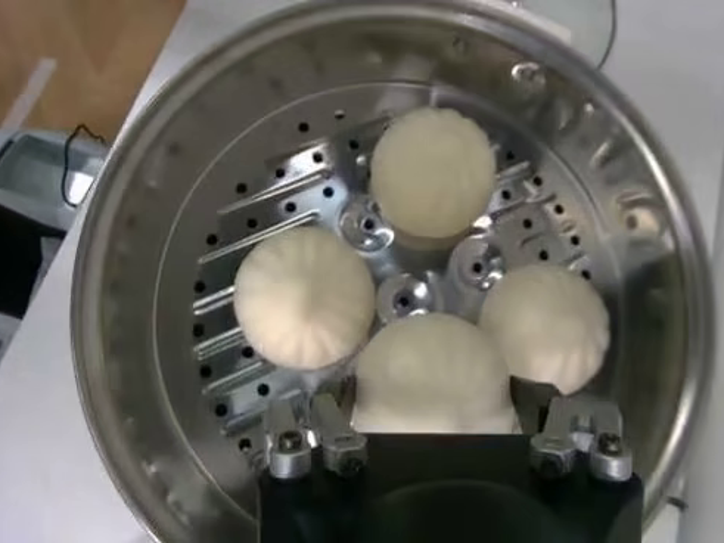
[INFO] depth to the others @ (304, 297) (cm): 24.5
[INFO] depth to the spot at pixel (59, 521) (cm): 39.6
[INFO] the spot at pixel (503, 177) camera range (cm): 30.4
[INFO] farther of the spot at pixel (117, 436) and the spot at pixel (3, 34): spot at pixel (3, 34)
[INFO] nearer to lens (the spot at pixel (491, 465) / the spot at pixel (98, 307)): spot at pixel (491, 465)
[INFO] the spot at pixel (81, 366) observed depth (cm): 21.4
